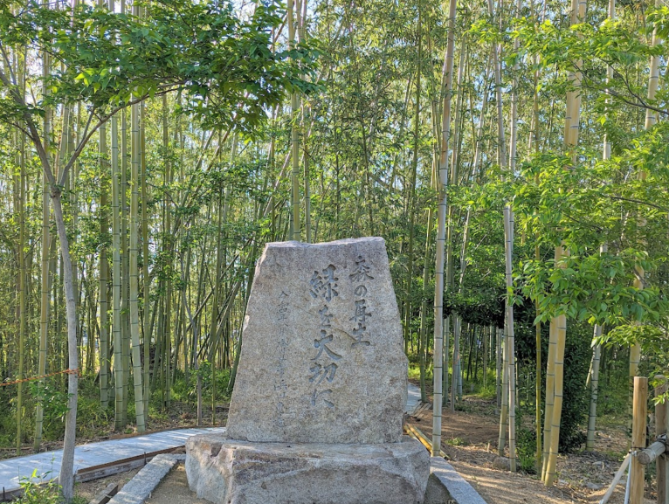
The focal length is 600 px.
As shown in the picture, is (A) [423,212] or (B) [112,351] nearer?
(B) [112,351]

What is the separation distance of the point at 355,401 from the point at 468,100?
24.9ft

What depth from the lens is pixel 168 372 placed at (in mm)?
7428

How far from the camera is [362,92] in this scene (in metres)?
6.91

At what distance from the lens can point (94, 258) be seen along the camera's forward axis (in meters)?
8.21

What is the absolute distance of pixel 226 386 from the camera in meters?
8.62

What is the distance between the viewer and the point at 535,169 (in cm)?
346

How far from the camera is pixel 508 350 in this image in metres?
5.33

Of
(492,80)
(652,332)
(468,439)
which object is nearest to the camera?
(652,332)

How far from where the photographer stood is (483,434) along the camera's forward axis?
698 centimetres

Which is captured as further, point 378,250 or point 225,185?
point 225,185

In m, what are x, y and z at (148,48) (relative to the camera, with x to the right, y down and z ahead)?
(-0.99, -1.08, 3.20)

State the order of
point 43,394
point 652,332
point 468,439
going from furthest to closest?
point 468,439, point 43,394, point 652,332

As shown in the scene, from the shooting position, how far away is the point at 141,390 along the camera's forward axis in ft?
20.0

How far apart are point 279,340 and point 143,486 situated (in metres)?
1.36

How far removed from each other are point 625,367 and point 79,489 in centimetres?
851

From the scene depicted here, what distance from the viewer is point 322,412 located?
4.08m

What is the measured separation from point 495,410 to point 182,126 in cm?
624

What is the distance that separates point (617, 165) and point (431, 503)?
7.80ft

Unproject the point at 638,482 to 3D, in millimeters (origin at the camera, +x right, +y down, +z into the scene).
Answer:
(1436, 1091, 2839)

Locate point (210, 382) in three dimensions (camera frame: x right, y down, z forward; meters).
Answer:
(-1.54, 1.62, 7.31)

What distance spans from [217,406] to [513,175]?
5.14 m

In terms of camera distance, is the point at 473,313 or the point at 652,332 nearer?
the point at 652,332
